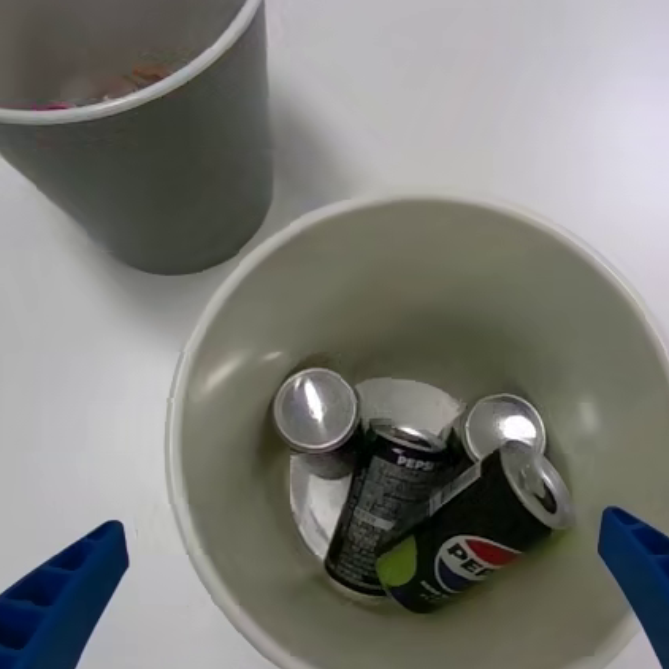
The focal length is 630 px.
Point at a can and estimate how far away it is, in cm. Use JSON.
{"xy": [393, 476], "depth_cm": 36.5}
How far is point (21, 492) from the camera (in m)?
0.45
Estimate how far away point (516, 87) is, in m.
0.56
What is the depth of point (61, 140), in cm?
28.6
